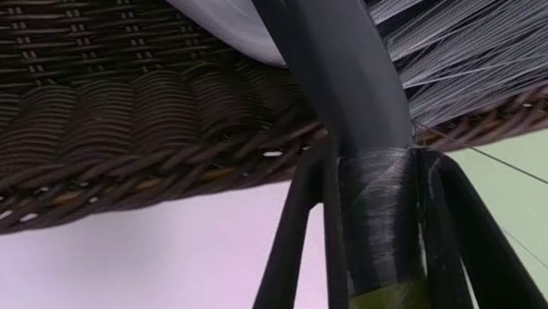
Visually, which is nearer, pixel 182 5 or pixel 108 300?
pixel 182 5

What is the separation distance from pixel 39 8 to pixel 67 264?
0.356 ft

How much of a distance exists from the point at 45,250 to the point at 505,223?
220 mm

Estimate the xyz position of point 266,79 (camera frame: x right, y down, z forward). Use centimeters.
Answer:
(-0.2, -2.9, 22.5)

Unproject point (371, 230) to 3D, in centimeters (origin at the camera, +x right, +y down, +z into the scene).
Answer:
(2.1, 1.6, 11.7)

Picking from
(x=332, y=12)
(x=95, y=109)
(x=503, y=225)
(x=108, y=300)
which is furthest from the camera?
(x=503, y=225)

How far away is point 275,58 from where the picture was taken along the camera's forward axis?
220 mm

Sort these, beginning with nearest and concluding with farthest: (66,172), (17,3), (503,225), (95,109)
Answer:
(66,172), (95,109), (17,3), (503,225)

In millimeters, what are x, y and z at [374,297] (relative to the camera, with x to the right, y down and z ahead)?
(21, 30, 115)

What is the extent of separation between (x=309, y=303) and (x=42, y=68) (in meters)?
0.156

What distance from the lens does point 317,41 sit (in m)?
0.123

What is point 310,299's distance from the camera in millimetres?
271

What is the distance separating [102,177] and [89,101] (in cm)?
6.6

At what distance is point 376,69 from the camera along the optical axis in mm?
122

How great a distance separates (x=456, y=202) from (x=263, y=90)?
11.3cm

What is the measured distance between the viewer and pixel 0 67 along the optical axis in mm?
241

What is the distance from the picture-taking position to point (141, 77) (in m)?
0.244

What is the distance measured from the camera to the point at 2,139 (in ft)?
0.617

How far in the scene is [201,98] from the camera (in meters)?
0.214

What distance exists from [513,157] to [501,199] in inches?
0.89

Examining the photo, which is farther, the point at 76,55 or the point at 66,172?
the point at 76,55

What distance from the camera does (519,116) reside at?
0.574ft

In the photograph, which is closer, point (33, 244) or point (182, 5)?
point (182, 5)
